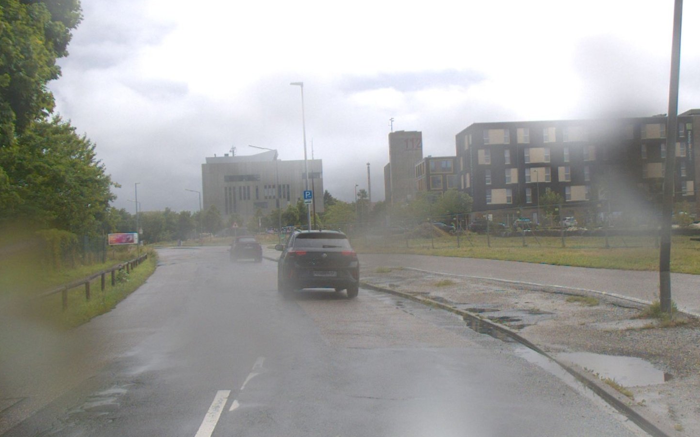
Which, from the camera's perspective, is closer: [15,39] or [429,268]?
[15,39]

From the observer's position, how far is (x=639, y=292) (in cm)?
1452

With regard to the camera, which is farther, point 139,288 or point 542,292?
point 139,288

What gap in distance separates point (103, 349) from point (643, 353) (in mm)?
7052

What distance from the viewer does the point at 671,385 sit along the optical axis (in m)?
7.33

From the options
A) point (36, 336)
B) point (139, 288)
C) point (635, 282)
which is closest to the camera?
point (36, 336)

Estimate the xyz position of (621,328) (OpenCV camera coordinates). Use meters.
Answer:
(3.86, 1.49, 10.92)

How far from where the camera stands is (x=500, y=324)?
41.3 ft

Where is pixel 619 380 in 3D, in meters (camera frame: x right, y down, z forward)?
(2.58, 1.48, 7.39)

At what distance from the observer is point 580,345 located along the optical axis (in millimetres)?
9993

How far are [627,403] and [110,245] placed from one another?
58.5 meters

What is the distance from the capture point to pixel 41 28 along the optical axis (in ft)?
62.2

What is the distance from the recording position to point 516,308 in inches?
573

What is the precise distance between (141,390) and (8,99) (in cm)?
1026

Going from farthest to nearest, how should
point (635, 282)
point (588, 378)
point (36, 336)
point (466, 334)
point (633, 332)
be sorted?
point (635, 282)
point (36, 336)
point (466, 334)
point (633, 332)
point (588, 378)

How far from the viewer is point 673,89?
10729 millimetres

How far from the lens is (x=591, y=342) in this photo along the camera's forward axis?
10016 mm

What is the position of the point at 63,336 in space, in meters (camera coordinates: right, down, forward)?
(-4.81, 1.89, 13.27)

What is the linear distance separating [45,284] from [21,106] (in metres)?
12.3

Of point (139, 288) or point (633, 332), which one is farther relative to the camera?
point (139, 288)

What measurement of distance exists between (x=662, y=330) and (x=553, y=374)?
3033 millimetres

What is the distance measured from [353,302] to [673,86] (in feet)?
28.5

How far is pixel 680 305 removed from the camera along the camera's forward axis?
12.2 meters
